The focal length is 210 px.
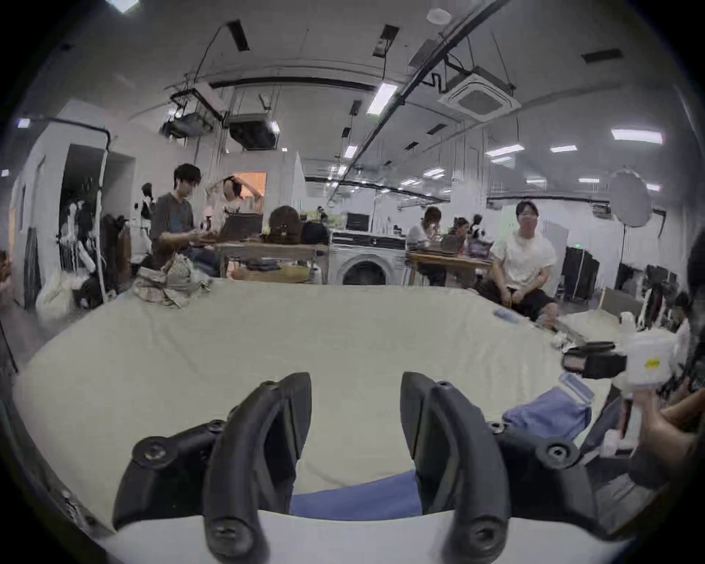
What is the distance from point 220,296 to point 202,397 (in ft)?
1.853

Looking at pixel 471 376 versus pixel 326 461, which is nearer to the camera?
pixel 326 461

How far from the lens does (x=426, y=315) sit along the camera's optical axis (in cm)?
82.3

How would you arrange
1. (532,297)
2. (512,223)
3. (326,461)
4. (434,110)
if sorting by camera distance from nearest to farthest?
(326,461) → (532,297) → (512,223) → (434,110)

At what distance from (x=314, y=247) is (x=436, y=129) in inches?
319.60

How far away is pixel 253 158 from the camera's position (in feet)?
16.526

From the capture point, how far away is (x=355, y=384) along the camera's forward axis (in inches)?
16.01

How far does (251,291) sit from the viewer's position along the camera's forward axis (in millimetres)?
886

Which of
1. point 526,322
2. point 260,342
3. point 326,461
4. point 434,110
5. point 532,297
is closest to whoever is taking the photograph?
point 326,461

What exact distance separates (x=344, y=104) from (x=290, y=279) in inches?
267.49

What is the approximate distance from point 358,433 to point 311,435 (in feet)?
0.255

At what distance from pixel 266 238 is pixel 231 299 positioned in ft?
2.330

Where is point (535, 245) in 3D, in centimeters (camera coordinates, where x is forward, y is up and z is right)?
(116.7, 28.4, 137.3)

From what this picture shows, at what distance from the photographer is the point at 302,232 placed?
148.6 centimetres

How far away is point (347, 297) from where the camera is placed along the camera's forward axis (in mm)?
974

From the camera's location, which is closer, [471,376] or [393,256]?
[471,376]

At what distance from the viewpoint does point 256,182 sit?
17.322ft

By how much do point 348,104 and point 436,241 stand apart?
20.411 ft

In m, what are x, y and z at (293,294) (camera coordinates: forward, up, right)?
(0.929, -0.054, -0.272)

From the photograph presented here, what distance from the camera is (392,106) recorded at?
3328mm

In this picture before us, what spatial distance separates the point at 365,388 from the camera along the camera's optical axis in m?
0.399

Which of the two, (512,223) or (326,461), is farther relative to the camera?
(512,223)

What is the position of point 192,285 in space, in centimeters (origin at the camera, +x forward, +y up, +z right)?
(67.1, -1.2, -63.5)
